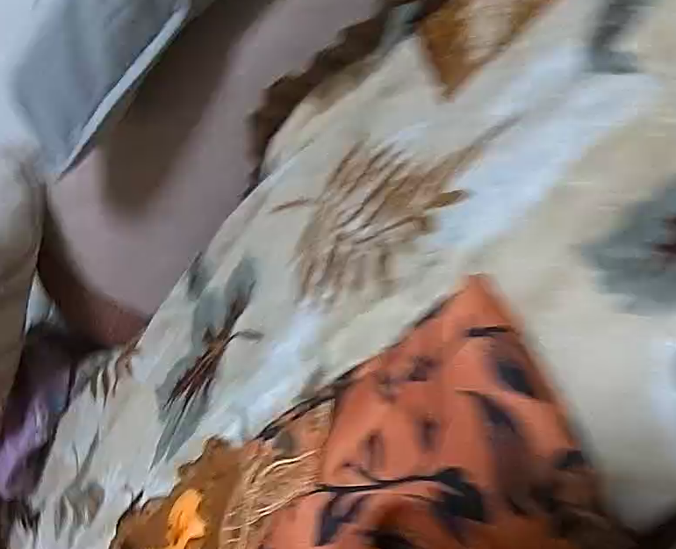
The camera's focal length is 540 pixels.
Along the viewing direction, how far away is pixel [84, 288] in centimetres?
approx. 54.9 centimeters
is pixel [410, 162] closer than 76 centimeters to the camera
yes
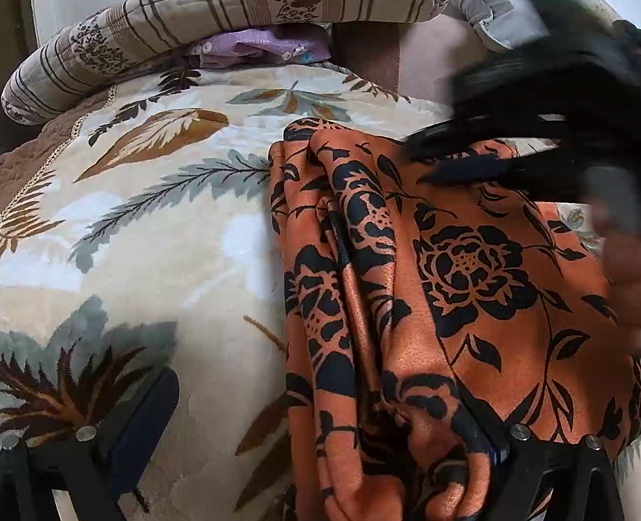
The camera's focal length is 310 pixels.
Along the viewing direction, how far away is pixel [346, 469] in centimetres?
approx. 7.0 centimeters
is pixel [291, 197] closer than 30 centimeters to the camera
yes
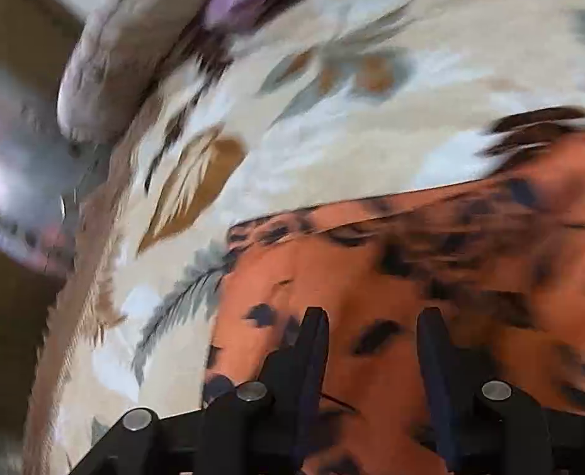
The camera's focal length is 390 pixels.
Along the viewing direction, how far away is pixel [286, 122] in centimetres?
approx. 29.6 centimeters
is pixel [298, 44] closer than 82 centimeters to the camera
yes
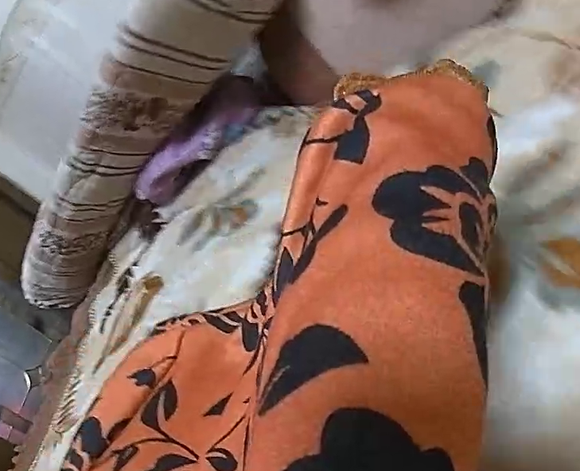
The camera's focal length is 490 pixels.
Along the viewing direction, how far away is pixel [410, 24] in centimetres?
approx. 49.3 centimeters
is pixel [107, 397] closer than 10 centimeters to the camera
no
